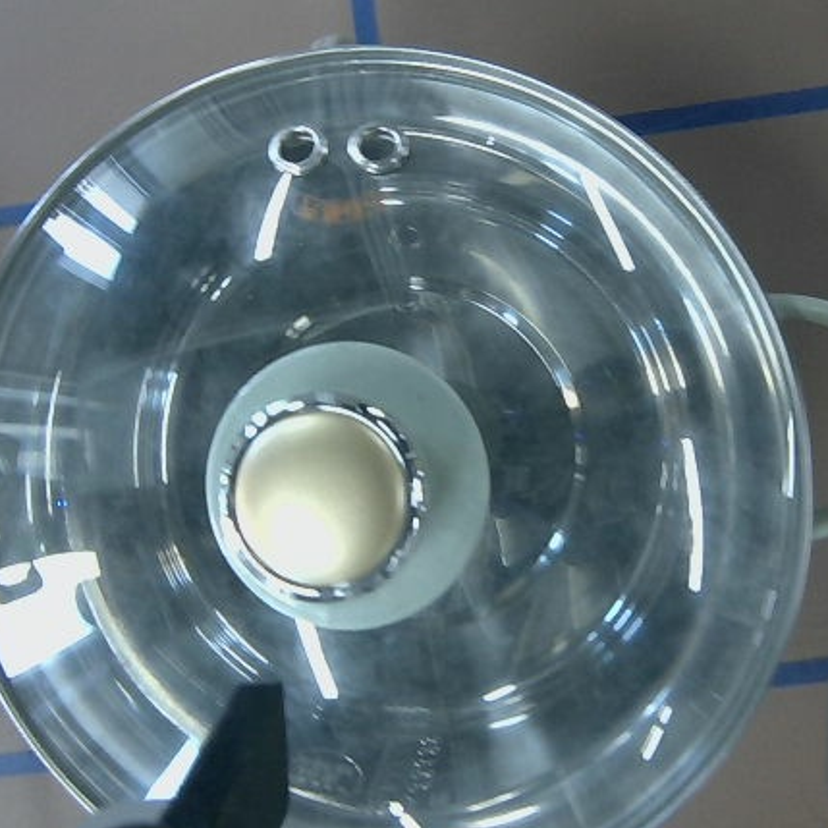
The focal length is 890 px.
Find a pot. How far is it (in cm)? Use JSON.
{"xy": [377, 394], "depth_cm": 21.3}
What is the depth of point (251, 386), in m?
0.221
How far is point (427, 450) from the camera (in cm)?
21.2
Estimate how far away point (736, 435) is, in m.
0.258
